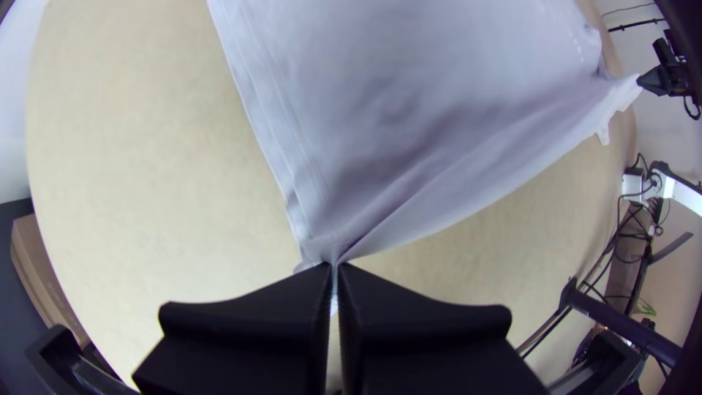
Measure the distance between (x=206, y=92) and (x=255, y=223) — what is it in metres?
0.10

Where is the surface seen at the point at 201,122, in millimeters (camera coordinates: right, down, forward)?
(-92, -54, 151)

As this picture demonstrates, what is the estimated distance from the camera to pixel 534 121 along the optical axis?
0.18m

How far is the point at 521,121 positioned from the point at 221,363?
0.26 metres

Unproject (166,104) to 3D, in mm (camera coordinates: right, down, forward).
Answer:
(-122, -70, 144)

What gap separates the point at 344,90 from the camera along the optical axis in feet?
0.53

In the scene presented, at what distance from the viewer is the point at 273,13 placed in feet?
0.48

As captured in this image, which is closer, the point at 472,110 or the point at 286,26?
the point at 286,26

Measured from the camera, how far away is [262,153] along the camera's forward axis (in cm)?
16.1

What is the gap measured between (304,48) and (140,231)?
0.18 meters

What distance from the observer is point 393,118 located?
171mm

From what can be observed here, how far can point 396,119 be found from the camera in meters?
0.17

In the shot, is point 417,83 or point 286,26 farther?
point 417,83

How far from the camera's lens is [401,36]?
16.3 centimetres

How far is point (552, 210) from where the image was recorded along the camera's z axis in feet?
0.70

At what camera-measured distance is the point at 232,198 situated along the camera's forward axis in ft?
0.53

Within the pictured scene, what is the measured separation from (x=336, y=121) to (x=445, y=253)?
0.447ft

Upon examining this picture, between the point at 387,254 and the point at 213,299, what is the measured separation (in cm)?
13.7

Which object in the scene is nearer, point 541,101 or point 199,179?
point 199,179

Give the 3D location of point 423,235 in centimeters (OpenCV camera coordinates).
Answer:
(6.5, 2.6, 17.8)

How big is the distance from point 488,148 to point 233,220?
0.20 m
